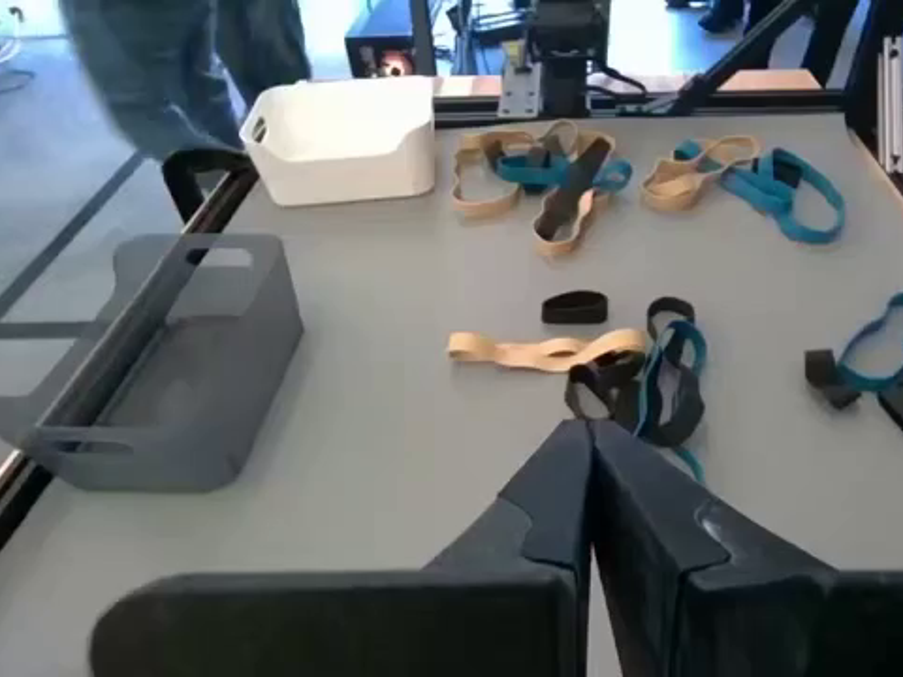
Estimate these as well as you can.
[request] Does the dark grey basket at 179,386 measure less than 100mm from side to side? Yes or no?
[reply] No
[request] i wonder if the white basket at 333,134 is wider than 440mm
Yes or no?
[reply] No
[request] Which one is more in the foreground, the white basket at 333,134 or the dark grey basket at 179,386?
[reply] The dark grey basket
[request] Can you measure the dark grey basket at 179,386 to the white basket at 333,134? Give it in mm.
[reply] About 396mm
